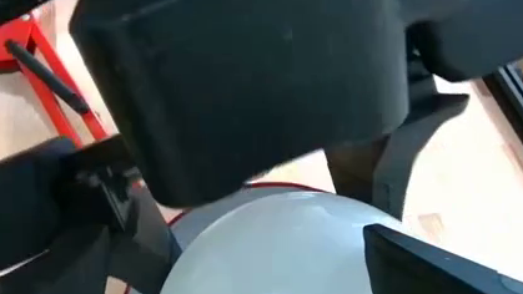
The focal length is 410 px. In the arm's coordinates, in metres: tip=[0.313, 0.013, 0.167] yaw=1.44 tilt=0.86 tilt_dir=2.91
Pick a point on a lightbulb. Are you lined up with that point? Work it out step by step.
Lightbulb: at (275, 290)
Spot straight below the gripper: (250, 246)
Error right in the image ≈ 0.010 m
Error up in the image ≈ -0.008 m
Image right, in the arm's axes = (cos(yaw), sin(yaw)) = (cos(1.44), sin(1.44)) = (0.130, 0.991)
Image up, in the arm's axes = (-sin(yaw), cos(yaw)) = (-0.991, 0.130)
Move = error right * image right + error up * image up = 0.010 * (0.130, 0.991) + (-0.008) * (-0.991, 0.130) = (0.009, 0.009) m
Target = tip + move = (0.313, 0.013) + (0.009, 0.009) = (0.322, 0.022) m
Distance to move = sqrt(0.009^2 + 0.009^2) = 0.013 m
Lined up (within 0.02 m)? 0.013 < 0.02, so yes
